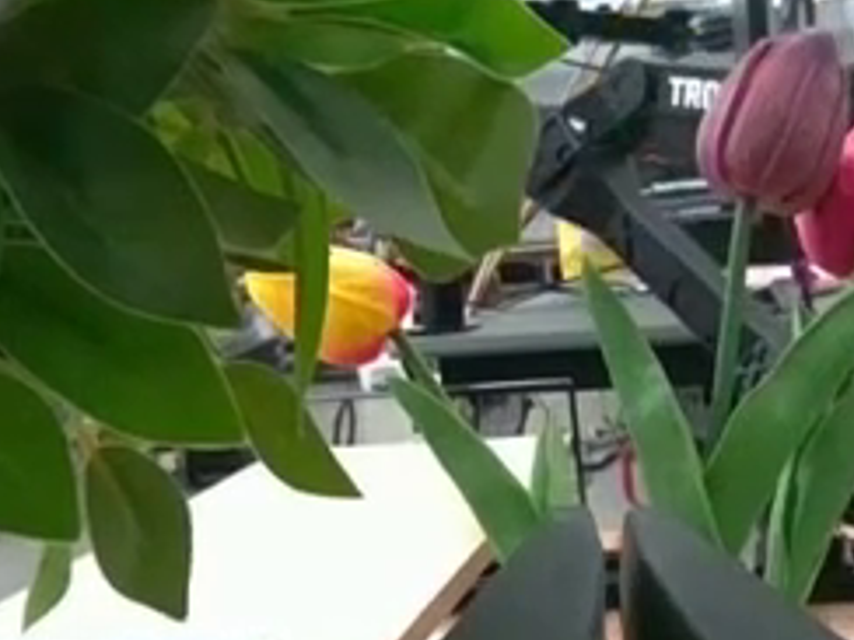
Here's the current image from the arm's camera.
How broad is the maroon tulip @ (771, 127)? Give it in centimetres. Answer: About 3.4 centimetres.
